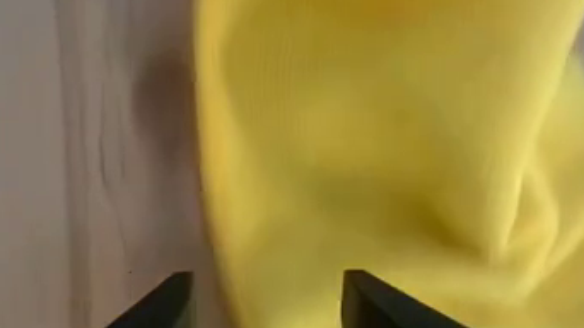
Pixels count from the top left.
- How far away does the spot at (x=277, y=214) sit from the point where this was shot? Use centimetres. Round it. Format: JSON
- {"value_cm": 17}
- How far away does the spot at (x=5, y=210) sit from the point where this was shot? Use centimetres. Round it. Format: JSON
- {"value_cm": 15}
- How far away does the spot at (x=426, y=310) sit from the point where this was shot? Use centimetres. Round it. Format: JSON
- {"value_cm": 9}
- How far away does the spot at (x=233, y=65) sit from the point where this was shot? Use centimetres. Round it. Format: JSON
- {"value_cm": 17}
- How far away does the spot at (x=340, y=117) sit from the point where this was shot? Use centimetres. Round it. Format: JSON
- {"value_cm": 17}
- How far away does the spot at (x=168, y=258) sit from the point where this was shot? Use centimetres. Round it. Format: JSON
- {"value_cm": 16}
